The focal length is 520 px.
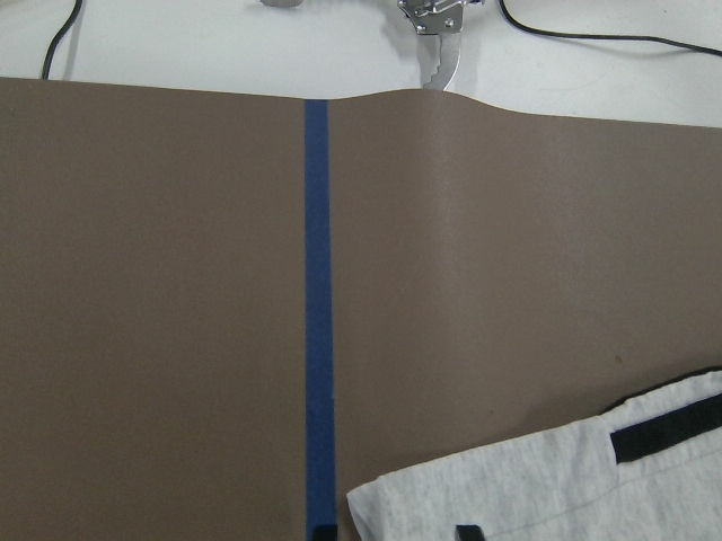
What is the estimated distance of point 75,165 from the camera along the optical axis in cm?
20.8

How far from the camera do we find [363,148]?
0.230 m

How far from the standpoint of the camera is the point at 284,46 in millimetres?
387

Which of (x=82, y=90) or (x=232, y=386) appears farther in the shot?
(x=82, y=90)

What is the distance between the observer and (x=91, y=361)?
183mm

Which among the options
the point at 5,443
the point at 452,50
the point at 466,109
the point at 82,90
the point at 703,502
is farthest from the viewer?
the point at 452,50

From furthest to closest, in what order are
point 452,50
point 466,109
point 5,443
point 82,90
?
point 452,50
point 466,109
point 82,90
point 5,443

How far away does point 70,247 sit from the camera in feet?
0.644

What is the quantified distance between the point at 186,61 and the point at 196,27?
31mm

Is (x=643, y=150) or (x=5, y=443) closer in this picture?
(x=5, y=443)

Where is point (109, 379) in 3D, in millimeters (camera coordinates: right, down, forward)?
(-87, 37, 182)

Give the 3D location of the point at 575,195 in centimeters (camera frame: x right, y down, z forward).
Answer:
(9.7, -3.5, 23.8)

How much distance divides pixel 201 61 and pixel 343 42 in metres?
0.105

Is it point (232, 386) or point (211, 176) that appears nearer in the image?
point (232, 386)

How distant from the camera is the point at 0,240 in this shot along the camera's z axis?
193 mm

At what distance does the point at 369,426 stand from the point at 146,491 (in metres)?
0.077

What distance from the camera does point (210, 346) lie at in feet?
0.626

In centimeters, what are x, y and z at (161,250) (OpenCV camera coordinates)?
(-7.6, -0.9, 20.1)

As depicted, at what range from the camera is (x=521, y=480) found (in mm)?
190

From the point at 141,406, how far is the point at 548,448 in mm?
147

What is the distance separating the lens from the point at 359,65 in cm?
39.0

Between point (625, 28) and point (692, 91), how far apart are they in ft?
0.248

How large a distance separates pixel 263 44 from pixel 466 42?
15.4 cm
